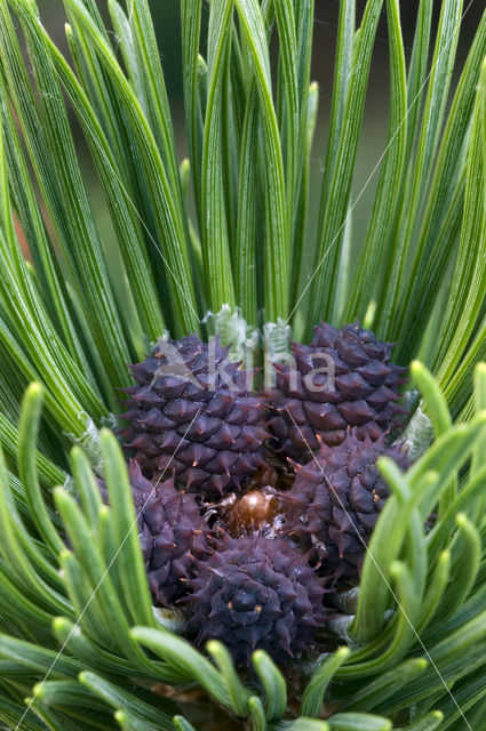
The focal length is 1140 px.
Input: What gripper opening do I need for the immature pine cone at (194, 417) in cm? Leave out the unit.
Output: 1.6
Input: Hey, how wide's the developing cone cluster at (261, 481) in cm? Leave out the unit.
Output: 4.1
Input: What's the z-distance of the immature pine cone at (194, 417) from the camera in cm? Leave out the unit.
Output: 14.0
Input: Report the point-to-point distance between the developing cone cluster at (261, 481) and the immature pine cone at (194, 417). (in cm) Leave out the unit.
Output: 1.6
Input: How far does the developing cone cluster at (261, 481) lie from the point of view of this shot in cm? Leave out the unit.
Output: 15.0
